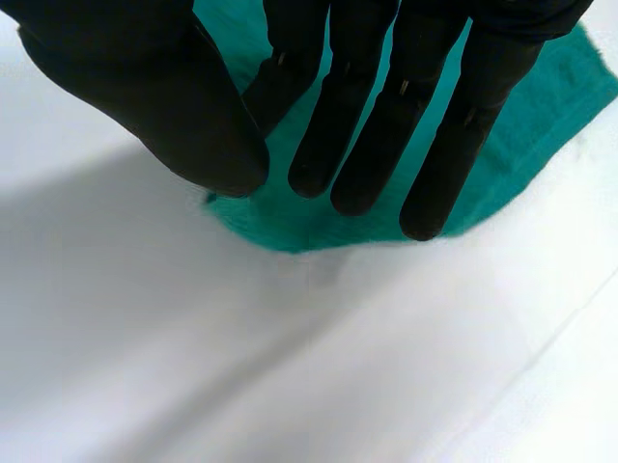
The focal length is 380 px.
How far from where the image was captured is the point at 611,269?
30.0 cm

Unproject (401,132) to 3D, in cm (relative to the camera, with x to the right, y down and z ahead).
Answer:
(3.3, -3.3, 13.1)

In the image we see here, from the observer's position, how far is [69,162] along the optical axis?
158mm

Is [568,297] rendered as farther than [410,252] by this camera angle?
Yes

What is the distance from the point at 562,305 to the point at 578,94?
18.8 centimetres

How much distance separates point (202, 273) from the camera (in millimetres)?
173

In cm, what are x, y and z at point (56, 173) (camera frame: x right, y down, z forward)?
(-10.3, -2.3, 15.6)

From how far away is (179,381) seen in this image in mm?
161

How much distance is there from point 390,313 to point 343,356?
0.121ft

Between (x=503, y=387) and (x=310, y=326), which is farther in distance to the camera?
(x=503, y=387)

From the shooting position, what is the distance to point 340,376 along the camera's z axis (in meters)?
0.19

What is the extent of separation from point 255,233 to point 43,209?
0.09m

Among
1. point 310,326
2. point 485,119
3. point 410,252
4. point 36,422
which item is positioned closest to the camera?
point 485,119

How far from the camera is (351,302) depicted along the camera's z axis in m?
0.20

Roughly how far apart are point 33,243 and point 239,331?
9.2cm

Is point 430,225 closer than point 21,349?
Yes

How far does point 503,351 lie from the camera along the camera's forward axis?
0.784 feet

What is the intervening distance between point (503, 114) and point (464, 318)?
15.7cm

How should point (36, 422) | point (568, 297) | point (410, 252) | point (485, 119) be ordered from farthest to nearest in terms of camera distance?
point (568, 297)
point (410, 252)
point (36, 422)
point (485, 119)

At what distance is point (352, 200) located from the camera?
0.13 m

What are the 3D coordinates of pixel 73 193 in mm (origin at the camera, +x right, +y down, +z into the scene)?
(-97, -15, 158)

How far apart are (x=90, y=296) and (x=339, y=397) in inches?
4.89

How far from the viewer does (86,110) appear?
16.5cm
